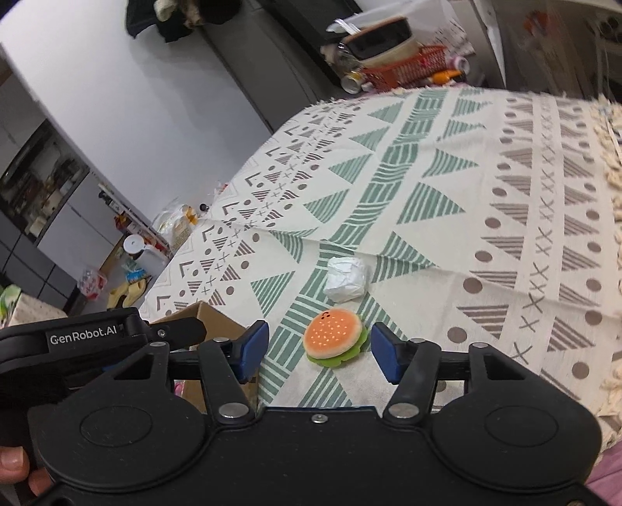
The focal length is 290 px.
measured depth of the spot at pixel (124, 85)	0.992 metres
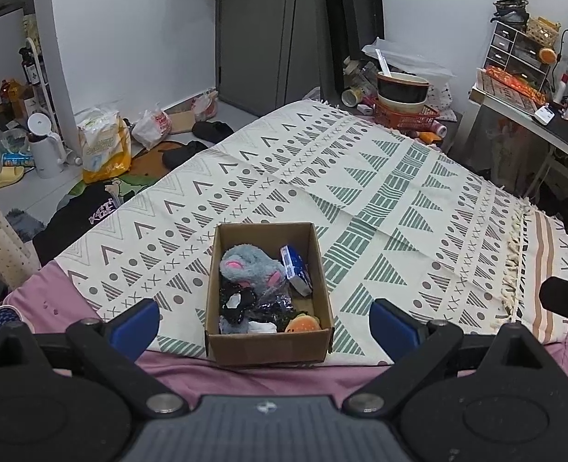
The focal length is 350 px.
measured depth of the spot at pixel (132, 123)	1.526 metres
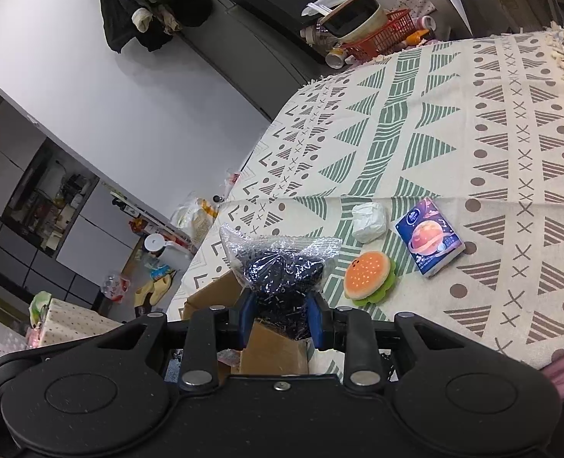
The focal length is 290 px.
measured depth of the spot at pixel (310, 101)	0.678 metres
